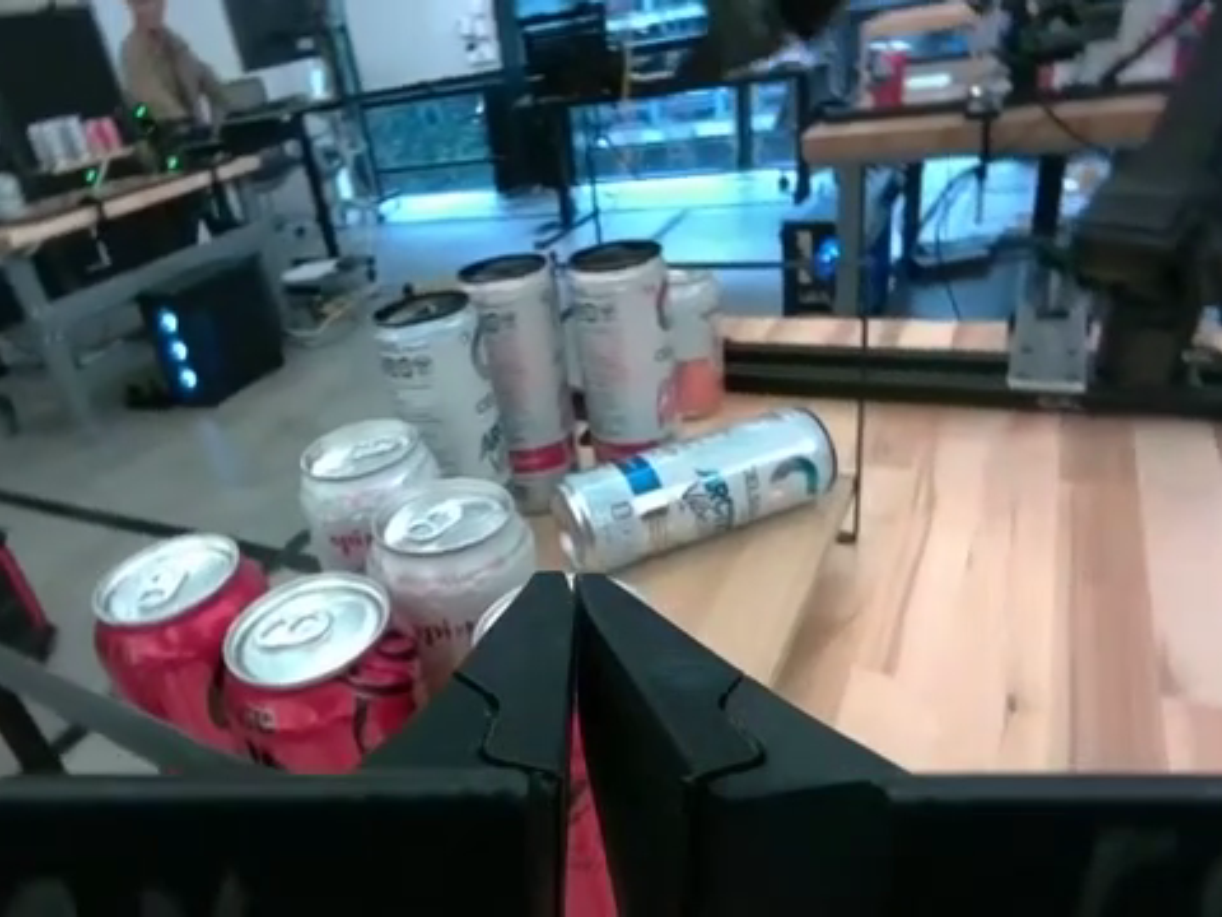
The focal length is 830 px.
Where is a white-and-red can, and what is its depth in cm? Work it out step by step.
Position in the image: (617, 271)
Opposite edges: (582, 354), (671, 346)
Size in the image = √((671 − 582)² + (354 − 346)²) = 89 px
True size ≈ 5.2 cm
Depth = focal length × true size ÷ size in the image = 830 × 5.2 ÷ 89 = 48.5 cm
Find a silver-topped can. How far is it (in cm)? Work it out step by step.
Position in the image: (696, 487)
Opposite edges: (680, 443), (710, 535)
Size in the image = √((710 − 680)² + (535 − 443)²) = 97 px
True size ≈ 5.4 cm
Depth = focal length × true size ÷ size in the image = 830 × 5.4 ÷ 97 = 46.2 cm
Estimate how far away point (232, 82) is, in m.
4.05
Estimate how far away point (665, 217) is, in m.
4.46
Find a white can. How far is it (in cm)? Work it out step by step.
Position in the image: (367, 459)
Opposite edges: (311, 537), (403, 424)
Size in the image = √((403 − 311)² + (537 − 424)²) = 146 px
True size ≈ 6.6 cm
Depth = focal length × true size ÷ size in the image = 830 × 6.6 ÷ 146 = 37.5 cm
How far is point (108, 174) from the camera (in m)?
3.42
